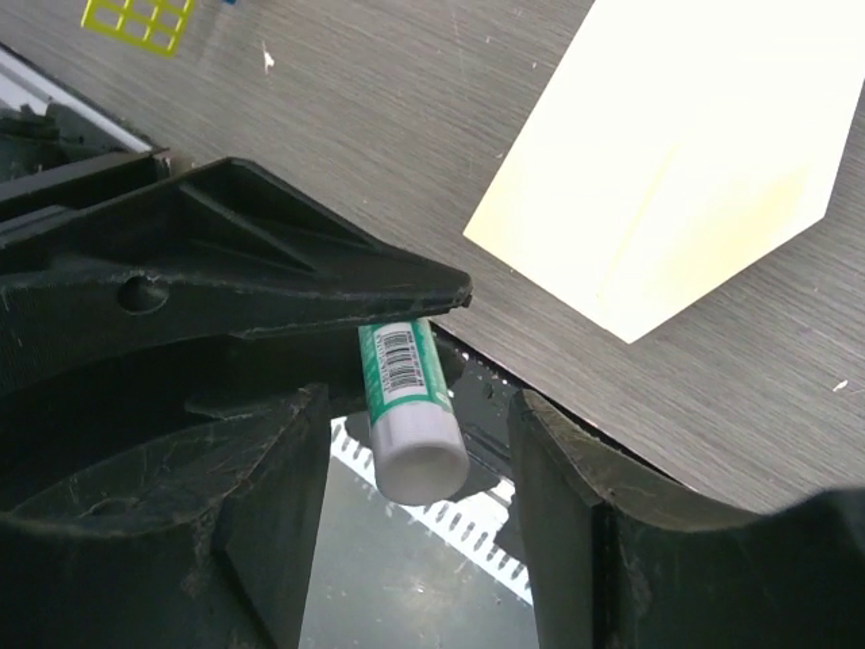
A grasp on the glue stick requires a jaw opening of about 0.018 meters.
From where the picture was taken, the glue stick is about 0.119 meters away.
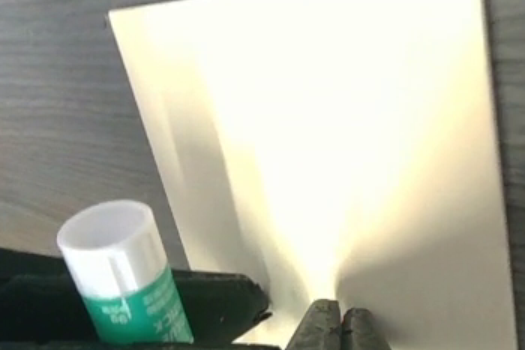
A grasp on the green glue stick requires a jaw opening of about 0.018 meters.
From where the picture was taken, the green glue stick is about 0.127 meters away.
